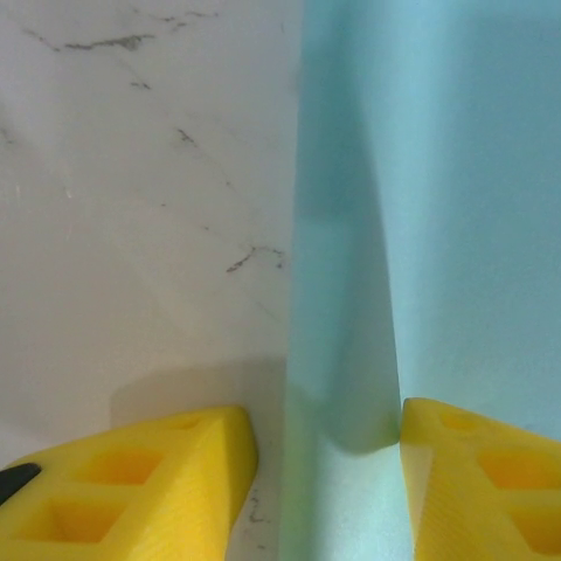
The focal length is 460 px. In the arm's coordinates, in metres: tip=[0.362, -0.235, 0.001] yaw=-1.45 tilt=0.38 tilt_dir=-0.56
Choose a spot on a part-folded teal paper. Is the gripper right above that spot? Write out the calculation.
Part-folded teal paper: pixel (493, 198)
Going straight down, the gripper lands at: (318, 421)
Error right in the picture ≈ 0.034 m
Error up in the picture ≈ 0.046 m
Picture right, in the arm's axes = (cos(yaw), sin(yaw)) = (cos(-1.45), sin(-1.45)) = (0.121, -0.993)
Picture up, in the arm's axes = (-sin(yaw), cos(yaw)) = (0.993, 0.121)
Move = error right × picture right + error up × picture up = 0.034 × (0.121, -0.993) + 0.046 × (0.993, 0.121) = (0.050, -0.028) m
New position = tip + move = (0.362, -0.235) + (0.050, -0.028) = (0.412, -0.263) m
Length of the move = √(0.050² + (-0.028)²) = 0.057 m
Lined up (within 0.02 m)? 0.057 ≥ 0.02, so no
